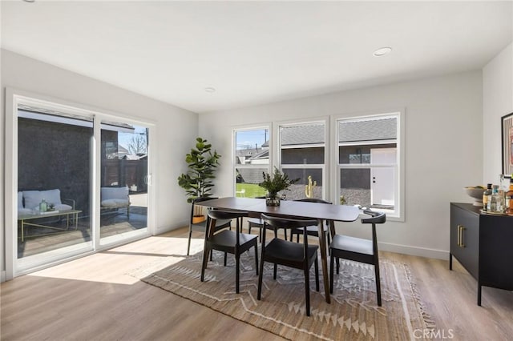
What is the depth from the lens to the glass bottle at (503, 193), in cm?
197.8
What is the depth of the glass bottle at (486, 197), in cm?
210.5
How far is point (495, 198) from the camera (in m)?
1.991
